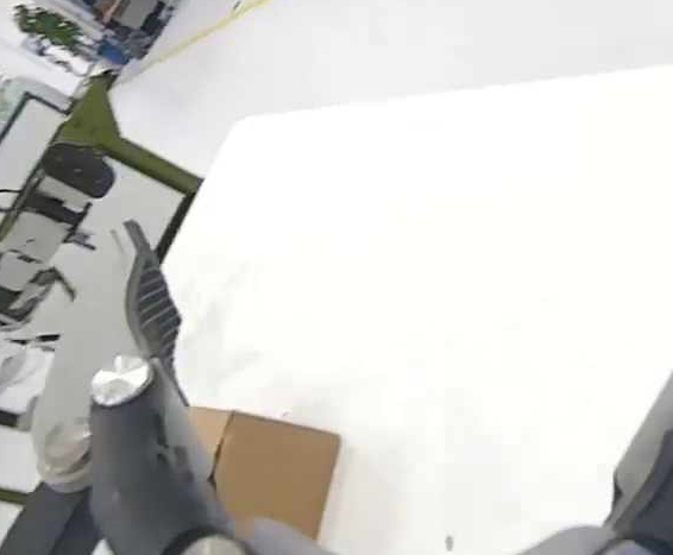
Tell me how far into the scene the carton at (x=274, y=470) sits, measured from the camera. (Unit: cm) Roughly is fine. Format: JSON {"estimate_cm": 36}
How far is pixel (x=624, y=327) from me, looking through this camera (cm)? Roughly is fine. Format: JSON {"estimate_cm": 24}
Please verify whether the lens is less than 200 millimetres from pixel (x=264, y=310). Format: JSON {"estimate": false}
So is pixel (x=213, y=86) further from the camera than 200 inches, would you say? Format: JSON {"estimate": false}
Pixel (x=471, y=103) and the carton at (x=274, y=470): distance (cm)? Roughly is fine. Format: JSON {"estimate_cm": 27}
